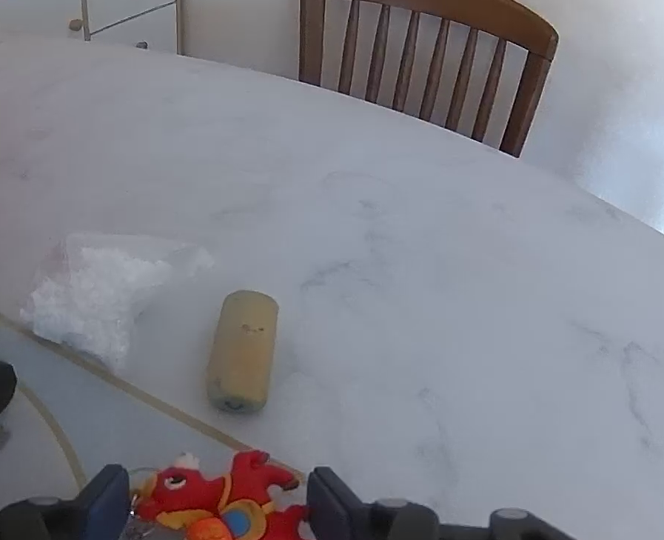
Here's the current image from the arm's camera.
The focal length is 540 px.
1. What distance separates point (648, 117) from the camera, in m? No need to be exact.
0.90 metres.
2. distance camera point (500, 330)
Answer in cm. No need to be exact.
24 centimetres.
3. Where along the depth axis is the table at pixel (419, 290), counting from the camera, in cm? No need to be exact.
26 centimetres.
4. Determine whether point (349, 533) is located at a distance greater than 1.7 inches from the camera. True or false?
True.
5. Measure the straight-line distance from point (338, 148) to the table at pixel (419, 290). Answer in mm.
130 millimetres.
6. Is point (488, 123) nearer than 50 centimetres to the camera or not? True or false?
False.
